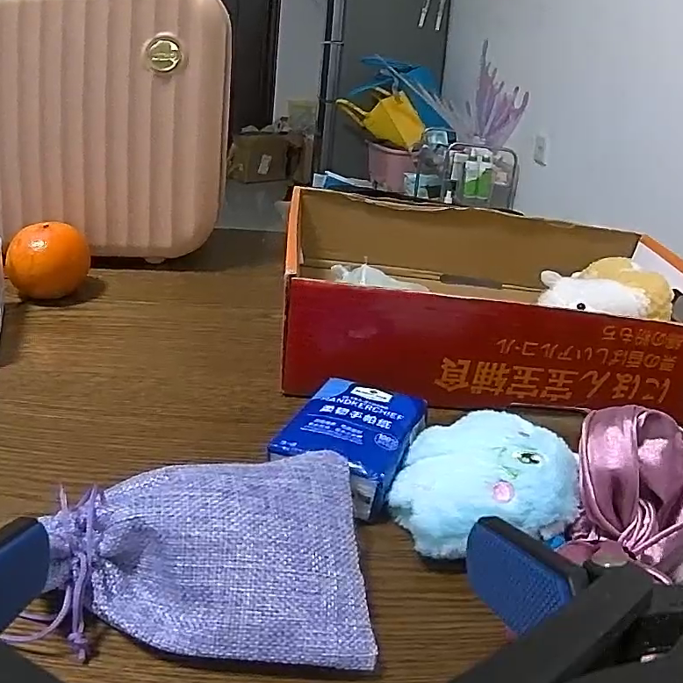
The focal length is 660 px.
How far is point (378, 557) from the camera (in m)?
0.258
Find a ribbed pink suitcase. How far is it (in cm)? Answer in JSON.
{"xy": [70, 93], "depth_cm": 46.1}
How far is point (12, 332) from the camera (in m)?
0.421
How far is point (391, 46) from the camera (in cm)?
274.3
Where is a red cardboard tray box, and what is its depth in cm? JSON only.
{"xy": [475, 342], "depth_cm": 34.2}
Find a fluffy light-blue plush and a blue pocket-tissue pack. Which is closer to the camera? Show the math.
Fluffy light-blue plush: pixel (490, 462), depth ≈ 25.7 cm
Blue pocket-tissue pack: pixel (348, 418), depth ≈ 29.9 cm
Compare the depths: 25.7 < 29.9
Closer to the camera: fluffy light-blue plush
